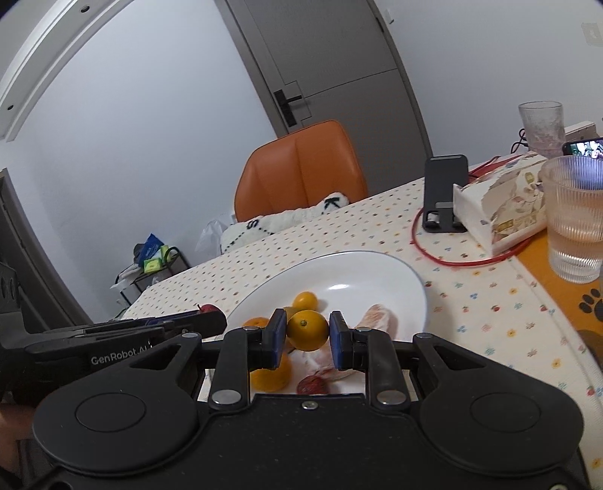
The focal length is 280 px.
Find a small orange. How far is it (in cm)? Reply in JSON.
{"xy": [306, 327], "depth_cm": 12.6}
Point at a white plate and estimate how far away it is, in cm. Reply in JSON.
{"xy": [348, 283], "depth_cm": 29.9}
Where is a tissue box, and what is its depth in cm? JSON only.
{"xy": [501, 206], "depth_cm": 22.5}
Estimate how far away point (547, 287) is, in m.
0.189
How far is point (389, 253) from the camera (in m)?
0.348
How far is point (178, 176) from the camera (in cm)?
171.9
